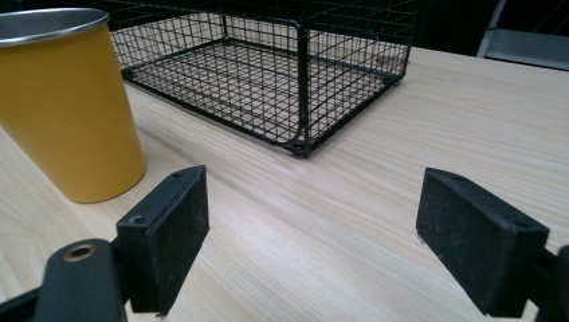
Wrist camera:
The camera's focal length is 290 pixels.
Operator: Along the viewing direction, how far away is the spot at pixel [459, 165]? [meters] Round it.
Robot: 0.23
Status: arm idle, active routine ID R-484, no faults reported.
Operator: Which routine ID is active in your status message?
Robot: The active routine ID is R-484.
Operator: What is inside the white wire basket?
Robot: The wire basket is black, not white.
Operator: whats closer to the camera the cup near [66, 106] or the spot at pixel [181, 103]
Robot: cup near [66, 106]
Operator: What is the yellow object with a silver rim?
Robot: A cup.
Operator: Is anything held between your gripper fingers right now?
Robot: No, there is nothing between my gripper fingers.
